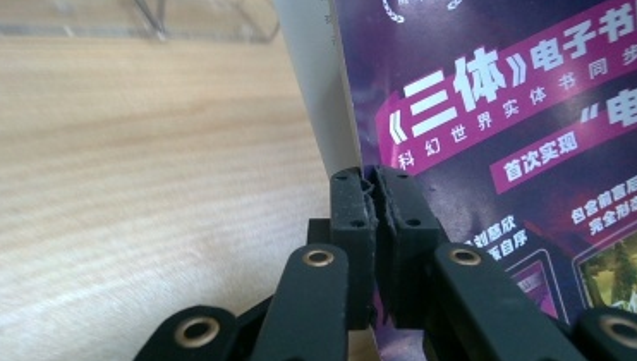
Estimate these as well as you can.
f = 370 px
What's the additional depth of the cover near (x=526, y=100) compared with pixel (x=196, y=310)?
A) 5.3 cm
B) 8.6 cm
C) 3.2 cm
A)
At what distance from the camera does pixel (x=201, y=6) appear?
A) 25.7 cm
B) 4.3 cm
C) 7.8 cm
D) 14.2 cm
A)
Which of the two, pixel (x=40, y=126) or pixel (x=277, y=47), is further from the camera?
A) pixel (x=277, y=47)
B) pixel (x=40, y=126)
A)
Taking pixel (x=340, y=167) as the closer one, how much farther is pixel (x=121, y=119)?
A) 2.3 cm
B) 0.9 cm
C) 3.7 cm
D) 1.4 cm
C)
Depth of pixel (x=153, y=342) from the viewer?
A) 5.6 cm
B) 2.6 cm
C) 1.3 cm
A)
